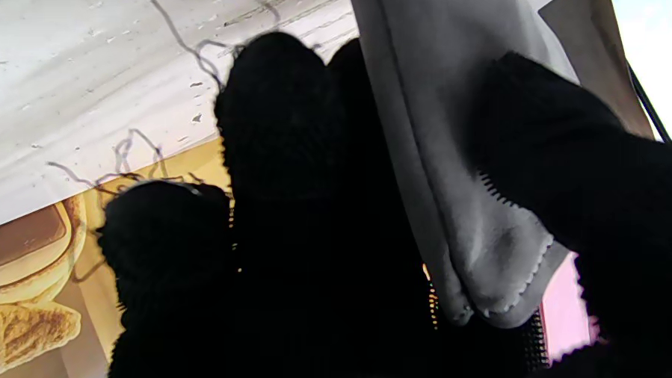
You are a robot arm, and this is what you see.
Between pixel column 145, row 2 and pixel column 98, row 323, the one that comes first in depth is pixel column 145, row 2.
Of pixel column 4, row 25 and pixel column 13, row 137, the camera is farther from pixel column 13, row 137.
As for pixel column 93, row 286 and pixel column 62, row 162, the farther away is pixel column 93, row 286.
Pixel column 9, row 332 appears at a camera distance of 441 millimetres.
Straight-line distance, pixel column 145, row 2 to pixel column 13, row 137: 157 millimetres.
